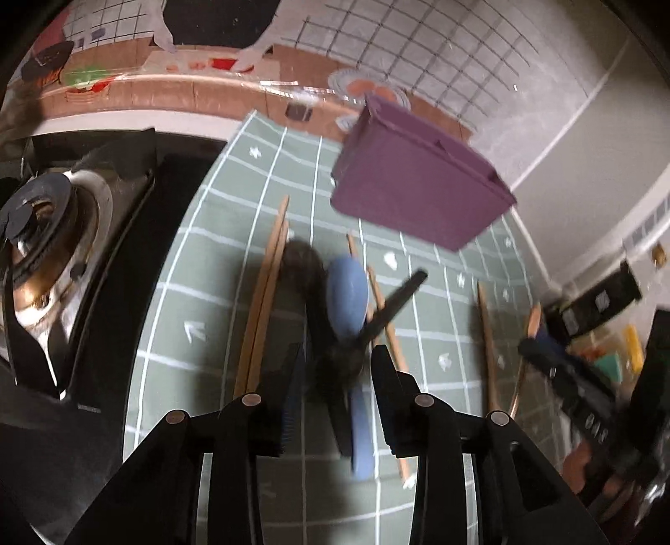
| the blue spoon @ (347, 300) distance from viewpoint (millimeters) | 181 |
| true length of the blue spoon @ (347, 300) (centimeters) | 6.2 |
